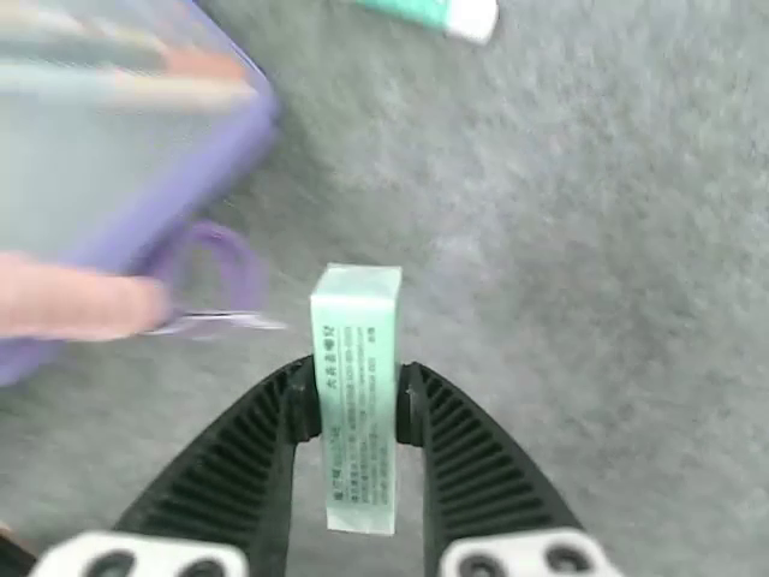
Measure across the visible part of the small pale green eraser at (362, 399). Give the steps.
Physical size ≈ 1.6 cm
Edges: (318, 398), (395, 400)
Size in the image = sqrt((395 - 318)^2 + (400 - 398)^2) = 77 px
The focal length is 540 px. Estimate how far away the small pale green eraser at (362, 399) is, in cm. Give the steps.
Distance from the camera = focal length * physical size / size in the image = 540 * 1.6 / 77 = 11.2 cm
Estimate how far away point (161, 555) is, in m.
0.068
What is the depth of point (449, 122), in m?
0.279
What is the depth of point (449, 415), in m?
0.109
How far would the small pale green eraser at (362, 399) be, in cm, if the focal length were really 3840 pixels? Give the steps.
Distance from the camera = focal length * physical size / size in the image = 3840 * 1.6 / 77 = 79.8 cm
